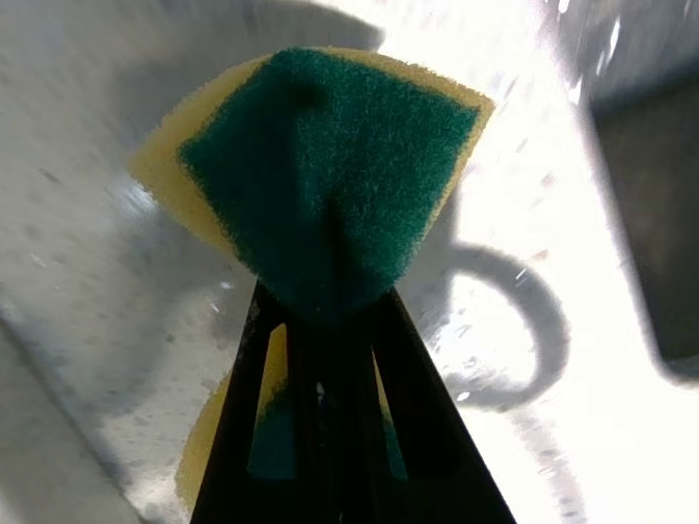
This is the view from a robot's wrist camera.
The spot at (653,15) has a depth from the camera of 7 in.
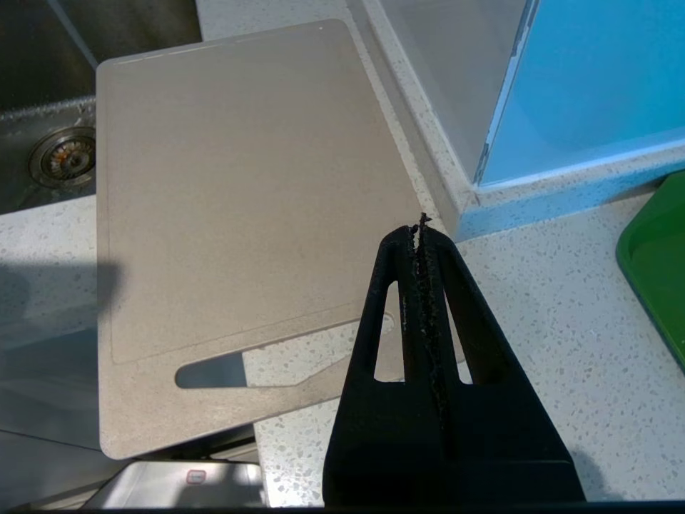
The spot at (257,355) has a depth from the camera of 12 in.
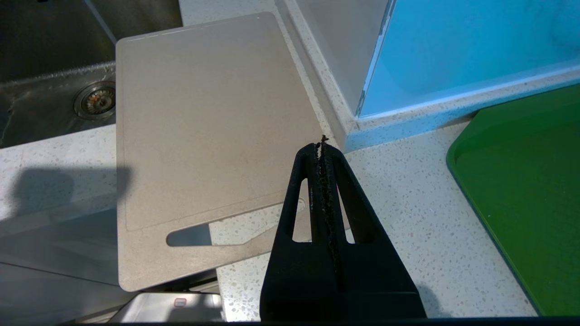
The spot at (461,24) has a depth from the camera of 10 in.
